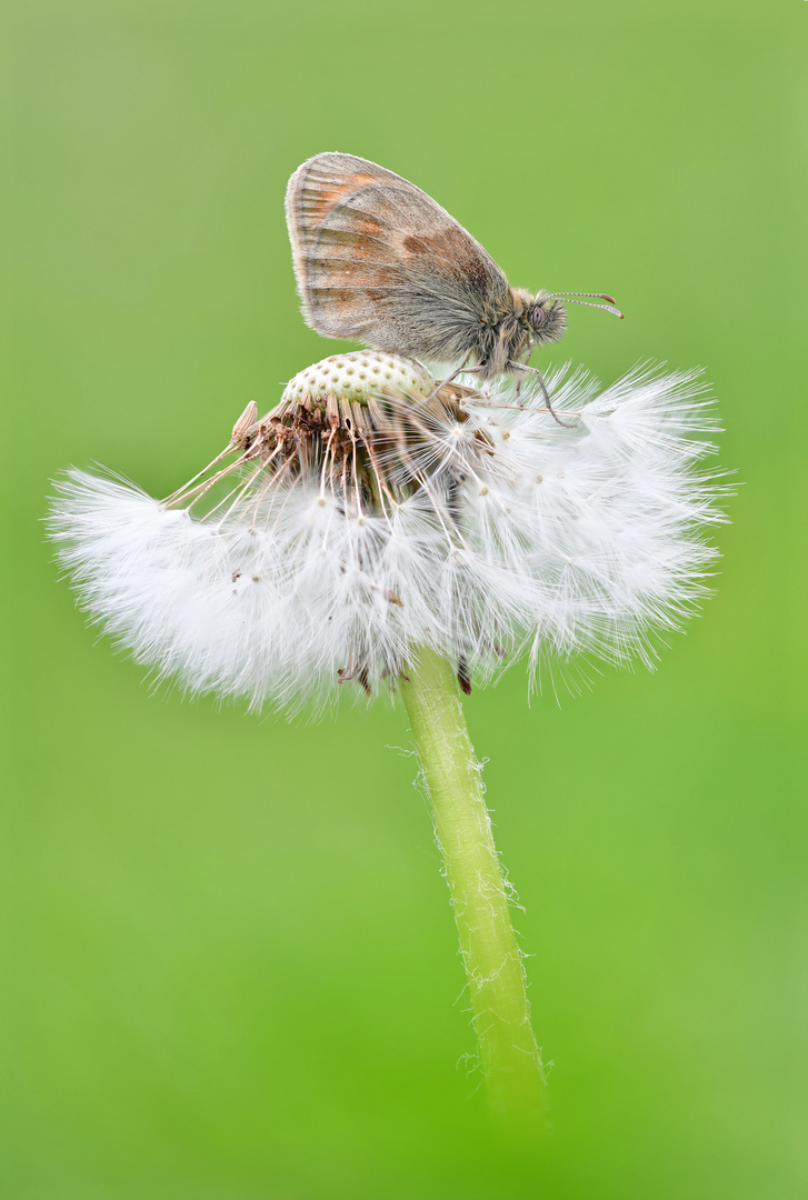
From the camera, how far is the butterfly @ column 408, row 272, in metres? 0.091
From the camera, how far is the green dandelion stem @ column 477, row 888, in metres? 0.083
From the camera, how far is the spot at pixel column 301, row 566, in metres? 0.090
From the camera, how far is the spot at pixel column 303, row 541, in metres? 0.089
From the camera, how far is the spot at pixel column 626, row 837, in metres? 0.103
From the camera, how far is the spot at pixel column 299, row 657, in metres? 0.091
